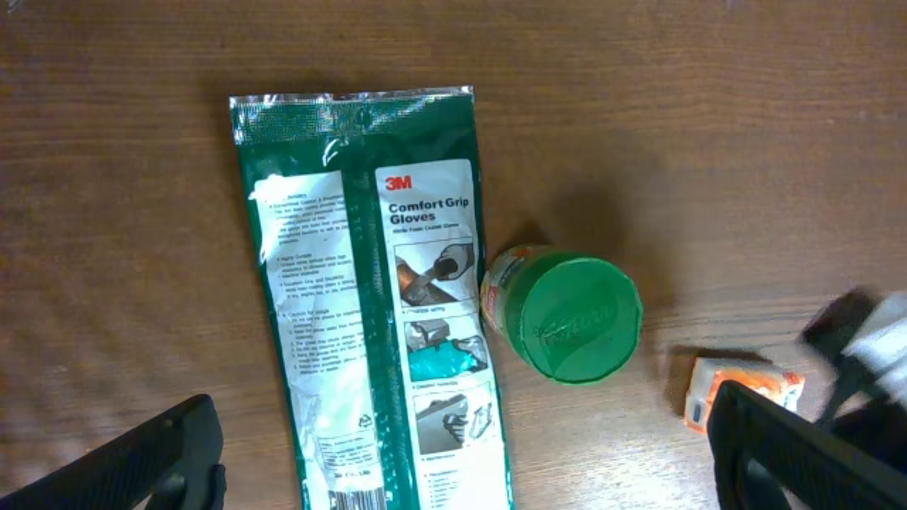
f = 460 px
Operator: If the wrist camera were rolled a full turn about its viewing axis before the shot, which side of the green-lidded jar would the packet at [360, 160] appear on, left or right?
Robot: left
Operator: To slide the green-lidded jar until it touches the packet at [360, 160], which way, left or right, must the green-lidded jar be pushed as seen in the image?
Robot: left
